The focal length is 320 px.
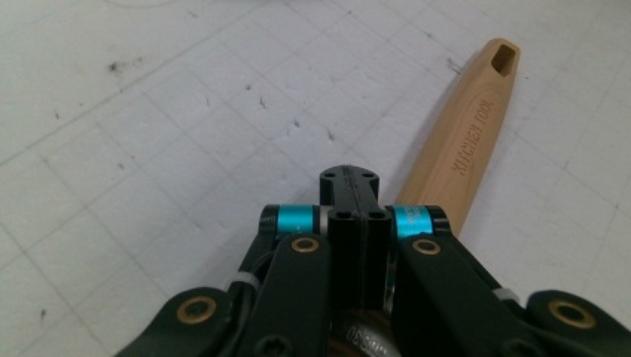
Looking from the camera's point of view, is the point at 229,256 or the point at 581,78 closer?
the point at 229,256

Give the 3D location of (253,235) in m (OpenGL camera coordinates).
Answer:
(-0.020, -0.019, -0.106)

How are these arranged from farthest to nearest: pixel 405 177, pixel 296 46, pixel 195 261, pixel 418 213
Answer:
pixel 296 46
pixel 405 177
pixel 195 261
pixel 418 213

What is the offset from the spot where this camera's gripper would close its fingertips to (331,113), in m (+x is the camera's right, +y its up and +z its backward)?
(-0.003, 0.034, -0.017)

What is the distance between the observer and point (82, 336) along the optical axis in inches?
3.44

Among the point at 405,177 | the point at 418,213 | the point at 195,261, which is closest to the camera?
the point at 418,213

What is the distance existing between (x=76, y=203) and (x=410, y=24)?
15.9cm

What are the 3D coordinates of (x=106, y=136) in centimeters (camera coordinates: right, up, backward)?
(-7.4, 1.5, -11.3)

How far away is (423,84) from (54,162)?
145 millimetres

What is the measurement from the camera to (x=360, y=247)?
0.068 metres

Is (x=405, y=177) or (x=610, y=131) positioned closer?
(x=405, y=177)

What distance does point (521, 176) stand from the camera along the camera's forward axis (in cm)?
13.1

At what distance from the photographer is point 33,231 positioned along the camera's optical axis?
0.097m

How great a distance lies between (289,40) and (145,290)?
0.371ft

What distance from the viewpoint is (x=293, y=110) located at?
128 mm

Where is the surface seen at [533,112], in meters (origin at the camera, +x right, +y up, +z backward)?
(0.099, 0.030, -0.146)

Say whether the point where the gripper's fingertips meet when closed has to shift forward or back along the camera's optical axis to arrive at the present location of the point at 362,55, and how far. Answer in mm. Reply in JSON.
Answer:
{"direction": "forward", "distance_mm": 32}

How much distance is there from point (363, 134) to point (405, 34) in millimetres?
64

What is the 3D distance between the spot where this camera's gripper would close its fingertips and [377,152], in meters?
0.026

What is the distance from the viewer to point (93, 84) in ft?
0.396

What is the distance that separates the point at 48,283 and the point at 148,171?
42mm

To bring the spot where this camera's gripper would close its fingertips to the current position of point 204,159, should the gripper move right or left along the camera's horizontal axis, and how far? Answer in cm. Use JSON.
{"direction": "left", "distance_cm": 4.9}

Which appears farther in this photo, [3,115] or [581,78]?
[581,78]

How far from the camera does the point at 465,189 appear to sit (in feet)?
0.342

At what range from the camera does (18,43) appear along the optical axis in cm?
12.4

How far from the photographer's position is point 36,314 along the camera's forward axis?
0.289 feet

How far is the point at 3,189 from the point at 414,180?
13.0 cm
